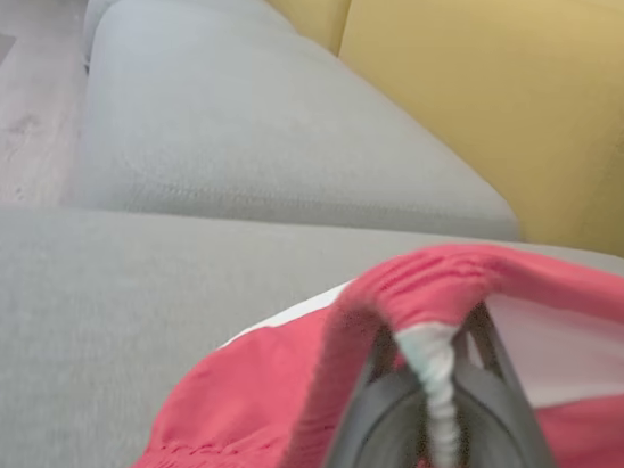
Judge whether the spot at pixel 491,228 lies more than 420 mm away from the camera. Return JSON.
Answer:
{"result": true}
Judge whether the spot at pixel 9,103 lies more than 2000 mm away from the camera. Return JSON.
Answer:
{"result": false}
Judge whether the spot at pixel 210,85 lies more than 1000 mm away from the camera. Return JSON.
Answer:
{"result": false}
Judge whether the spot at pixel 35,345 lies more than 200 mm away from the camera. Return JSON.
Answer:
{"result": true}
